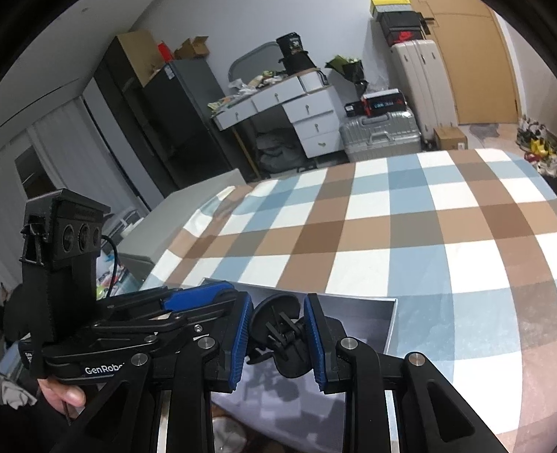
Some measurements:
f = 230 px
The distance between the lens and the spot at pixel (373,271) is 22cm.
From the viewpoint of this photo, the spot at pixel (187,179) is 233cm away.
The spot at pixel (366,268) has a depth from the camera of 22cm.
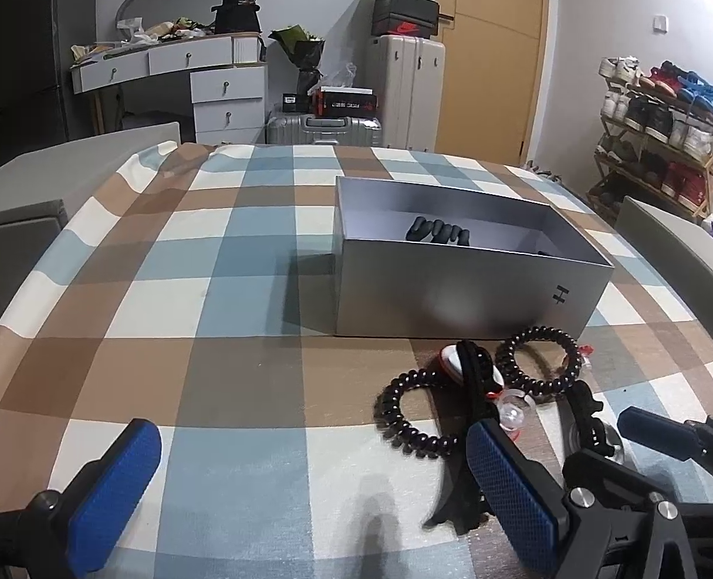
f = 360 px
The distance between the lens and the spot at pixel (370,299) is 20cm.
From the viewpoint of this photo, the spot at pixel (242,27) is 129cm away.
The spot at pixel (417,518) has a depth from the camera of 13cm.
